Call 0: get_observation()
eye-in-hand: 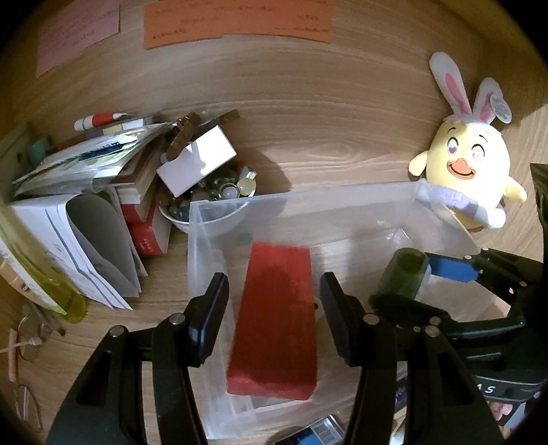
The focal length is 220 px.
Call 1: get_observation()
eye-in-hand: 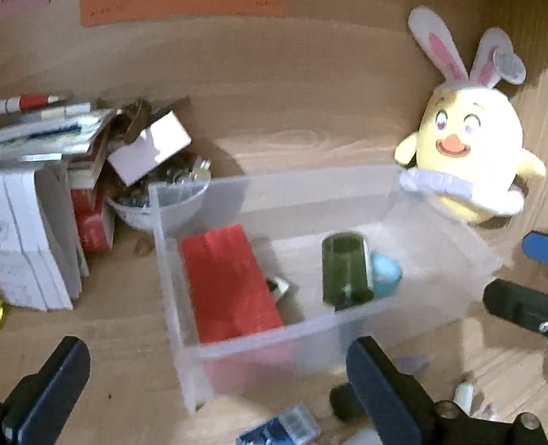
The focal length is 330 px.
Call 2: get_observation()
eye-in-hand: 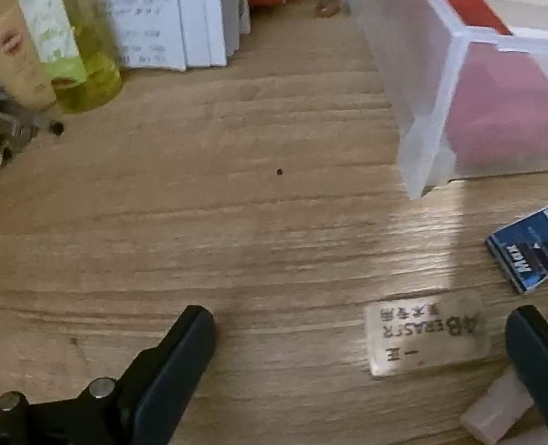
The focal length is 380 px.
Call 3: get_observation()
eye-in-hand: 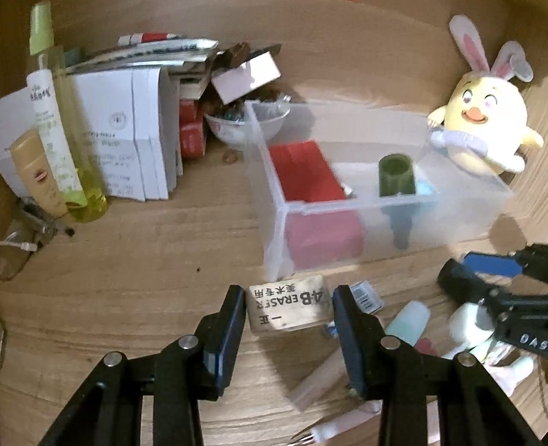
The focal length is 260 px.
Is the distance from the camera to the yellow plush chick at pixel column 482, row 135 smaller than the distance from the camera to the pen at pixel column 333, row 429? No
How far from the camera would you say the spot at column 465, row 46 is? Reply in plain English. Depth: 271 millimetres.
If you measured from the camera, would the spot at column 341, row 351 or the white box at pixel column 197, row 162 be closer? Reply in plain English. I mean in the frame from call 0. That's the spot at column 341, row 351.
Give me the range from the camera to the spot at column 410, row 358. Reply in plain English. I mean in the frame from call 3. 61 millimetres or so.
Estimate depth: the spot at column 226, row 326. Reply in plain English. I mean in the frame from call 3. Estimated at 84 millimetres.
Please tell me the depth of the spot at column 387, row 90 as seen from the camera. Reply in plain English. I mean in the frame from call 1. It's about 403 millimetres away.
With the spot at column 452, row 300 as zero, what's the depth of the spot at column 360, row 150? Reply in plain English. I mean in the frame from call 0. Around 114 millimetres deeper.
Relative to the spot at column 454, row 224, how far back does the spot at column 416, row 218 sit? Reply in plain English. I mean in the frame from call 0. The spot at column 416, row 218 is 59 millimetres farther back.
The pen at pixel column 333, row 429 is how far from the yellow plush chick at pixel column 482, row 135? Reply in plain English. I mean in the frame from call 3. Somewhere around 406 millimetres.
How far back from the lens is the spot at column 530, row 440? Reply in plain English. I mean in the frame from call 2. Somewhere near 82 millimetres.
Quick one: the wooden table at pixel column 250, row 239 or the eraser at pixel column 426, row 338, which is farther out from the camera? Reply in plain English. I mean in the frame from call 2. Probably the wooden table.
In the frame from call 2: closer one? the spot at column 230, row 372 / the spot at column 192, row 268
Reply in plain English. The spot at column 230, row 372 is nearer.
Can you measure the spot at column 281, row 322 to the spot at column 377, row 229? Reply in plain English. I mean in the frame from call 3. Best guess: 103 millimetres.
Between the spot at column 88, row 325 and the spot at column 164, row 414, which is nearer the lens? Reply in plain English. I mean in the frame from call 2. The spot at column 164, row 414, I think.
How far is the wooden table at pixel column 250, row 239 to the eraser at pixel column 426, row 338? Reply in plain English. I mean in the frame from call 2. Just about 75 millimetres.
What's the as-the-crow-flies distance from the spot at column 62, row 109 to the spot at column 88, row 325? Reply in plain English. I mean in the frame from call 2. ~149 millimetres
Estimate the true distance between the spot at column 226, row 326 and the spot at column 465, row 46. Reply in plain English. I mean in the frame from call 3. Just about 503 millimetres.
